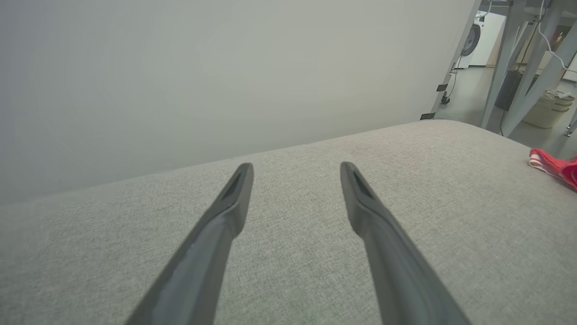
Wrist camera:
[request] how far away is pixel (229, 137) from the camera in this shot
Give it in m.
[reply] Maybe 0.46 m.
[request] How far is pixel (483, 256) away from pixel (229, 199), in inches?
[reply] Straight line: 9 in.
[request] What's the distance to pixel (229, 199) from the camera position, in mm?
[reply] That's 79 mm.
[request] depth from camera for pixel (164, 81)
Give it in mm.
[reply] Maybe 360 mm.
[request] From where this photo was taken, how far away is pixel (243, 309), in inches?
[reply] That's 5 in.
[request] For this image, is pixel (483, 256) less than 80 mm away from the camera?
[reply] No.
